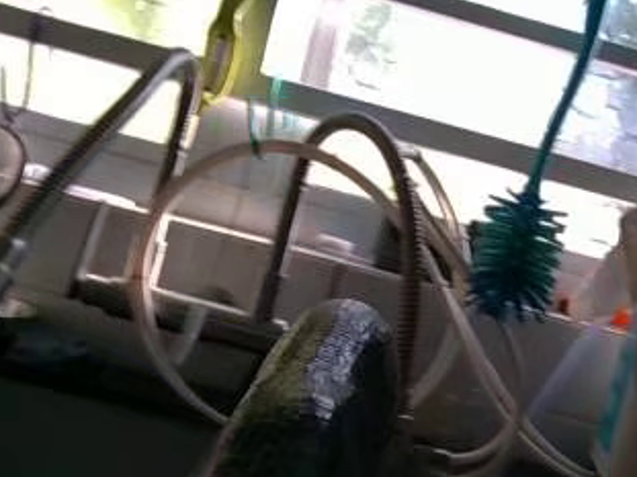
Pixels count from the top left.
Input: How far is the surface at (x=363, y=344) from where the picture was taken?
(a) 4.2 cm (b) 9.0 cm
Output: (b) 9.0 cm
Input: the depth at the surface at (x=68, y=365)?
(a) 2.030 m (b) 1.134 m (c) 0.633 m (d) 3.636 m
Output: (c) 0.633 m
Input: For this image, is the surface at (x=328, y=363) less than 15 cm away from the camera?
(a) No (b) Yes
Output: (b) Yes
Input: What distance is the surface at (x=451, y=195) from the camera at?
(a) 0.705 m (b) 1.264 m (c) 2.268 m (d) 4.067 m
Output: (a) 0.705 m
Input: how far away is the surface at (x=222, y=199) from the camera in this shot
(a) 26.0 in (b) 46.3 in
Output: (a) 26.0 in
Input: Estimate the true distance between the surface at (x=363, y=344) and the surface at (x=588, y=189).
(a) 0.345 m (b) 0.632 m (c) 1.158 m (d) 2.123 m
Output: (b) 0.632 m
